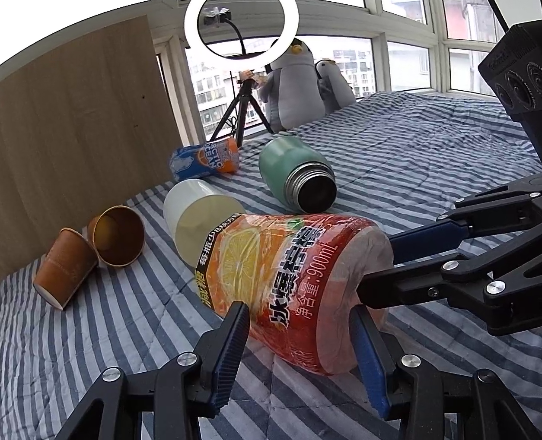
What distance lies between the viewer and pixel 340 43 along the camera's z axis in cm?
87.7

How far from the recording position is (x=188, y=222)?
22.7cm

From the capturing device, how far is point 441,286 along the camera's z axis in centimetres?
8.8

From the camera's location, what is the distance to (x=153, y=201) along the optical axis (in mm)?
456

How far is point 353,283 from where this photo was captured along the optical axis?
0.112 meters

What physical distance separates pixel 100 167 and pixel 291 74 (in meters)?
0.540

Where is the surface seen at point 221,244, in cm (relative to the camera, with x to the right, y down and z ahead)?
(-2.9, 1.4, 15.6)

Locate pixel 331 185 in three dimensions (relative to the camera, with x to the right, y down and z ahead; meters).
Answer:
(0.064, -0.037, 0.275)

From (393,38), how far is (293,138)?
1.124 metres

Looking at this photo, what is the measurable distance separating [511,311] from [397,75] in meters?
1.488

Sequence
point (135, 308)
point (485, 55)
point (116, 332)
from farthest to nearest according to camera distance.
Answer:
1. point (485, 55)
2. point (135, 308)
3. point (116, 332)

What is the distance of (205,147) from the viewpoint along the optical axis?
0.466 m

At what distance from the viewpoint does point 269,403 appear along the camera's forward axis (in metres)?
0.131

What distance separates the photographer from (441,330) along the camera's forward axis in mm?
140

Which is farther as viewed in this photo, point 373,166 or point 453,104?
point 453,104

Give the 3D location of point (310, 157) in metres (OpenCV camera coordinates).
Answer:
(0.042, -0.069, 0.288)

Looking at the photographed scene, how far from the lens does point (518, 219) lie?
0.102 metres

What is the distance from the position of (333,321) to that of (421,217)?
0.201m

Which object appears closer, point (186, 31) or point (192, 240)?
point (192, 240)

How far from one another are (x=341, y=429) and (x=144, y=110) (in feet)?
1.970

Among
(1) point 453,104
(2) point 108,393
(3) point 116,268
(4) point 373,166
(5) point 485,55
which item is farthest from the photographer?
(5) point 485,55

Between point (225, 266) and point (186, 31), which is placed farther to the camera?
point (186, 31)

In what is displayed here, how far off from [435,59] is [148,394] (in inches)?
77.48
